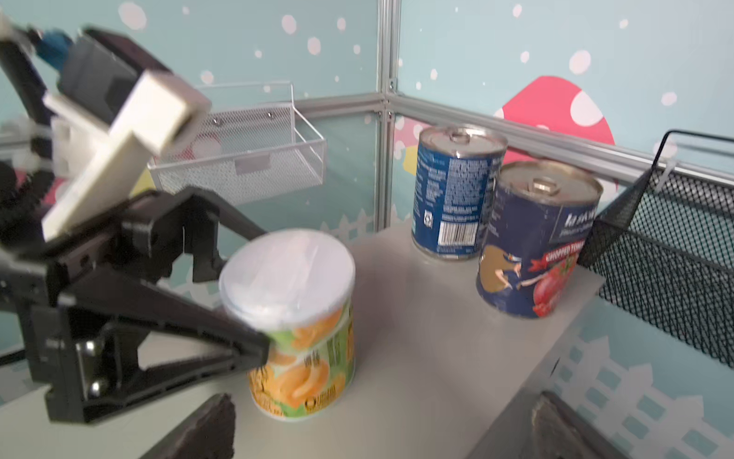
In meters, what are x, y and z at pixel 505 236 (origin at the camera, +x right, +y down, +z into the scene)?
(0.109, 0.005, 0.240)

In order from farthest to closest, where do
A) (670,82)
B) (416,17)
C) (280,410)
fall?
1. (416,17)
2. (670,82)
3. (280,410)

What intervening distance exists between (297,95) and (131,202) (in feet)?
1.649

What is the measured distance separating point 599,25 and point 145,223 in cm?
54.1

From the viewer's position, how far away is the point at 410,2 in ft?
2.088

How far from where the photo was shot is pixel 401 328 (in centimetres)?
25.5

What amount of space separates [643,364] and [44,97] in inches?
27.12

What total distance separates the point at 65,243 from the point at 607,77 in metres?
0.562

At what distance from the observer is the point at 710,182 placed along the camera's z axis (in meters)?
0.321

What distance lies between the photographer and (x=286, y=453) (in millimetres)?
181

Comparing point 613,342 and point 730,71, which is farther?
point 613,342

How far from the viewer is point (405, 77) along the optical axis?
70.1 centimetres

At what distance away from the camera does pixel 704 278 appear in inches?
9.49

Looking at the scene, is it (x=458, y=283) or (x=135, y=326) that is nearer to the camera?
(x=135, y=326)

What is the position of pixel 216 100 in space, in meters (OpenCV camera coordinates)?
(-0.258, -0.208, 0.564)

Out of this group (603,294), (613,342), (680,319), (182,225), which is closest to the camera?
(182,225)

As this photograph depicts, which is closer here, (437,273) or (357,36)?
(437,273)

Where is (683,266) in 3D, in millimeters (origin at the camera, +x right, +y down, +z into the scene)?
(268, 29, 249)

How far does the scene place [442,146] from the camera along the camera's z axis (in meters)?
0.283

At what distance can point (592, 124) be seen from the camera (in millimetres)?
433

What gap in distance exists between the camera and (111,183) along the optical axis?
15.8 centimetres

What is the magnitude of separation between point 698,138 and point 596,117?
4.46 inches

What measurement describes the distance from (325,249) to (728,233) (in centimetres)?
45.2
